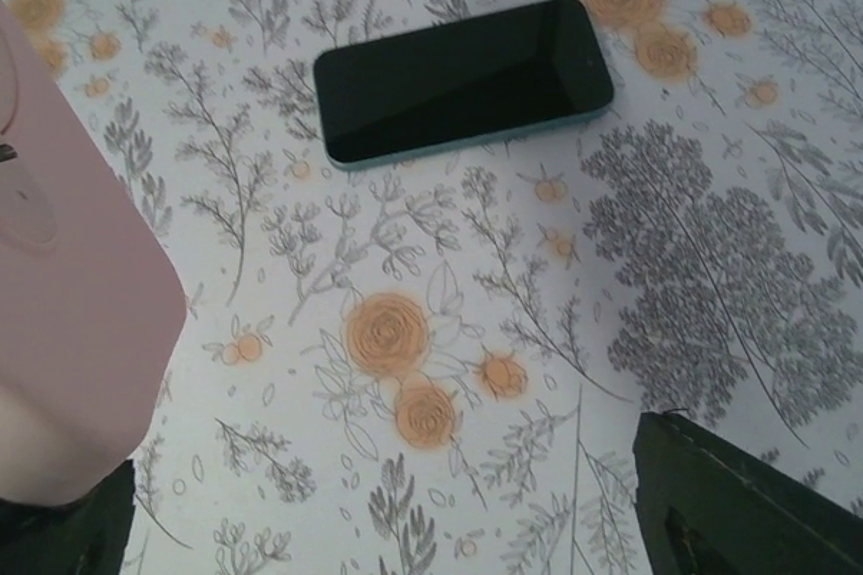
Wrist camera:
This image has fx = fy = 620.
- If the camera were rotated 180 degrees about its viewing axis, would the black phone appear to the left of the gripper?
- Yes
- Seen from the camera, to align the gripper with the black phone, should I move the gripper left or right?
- Right
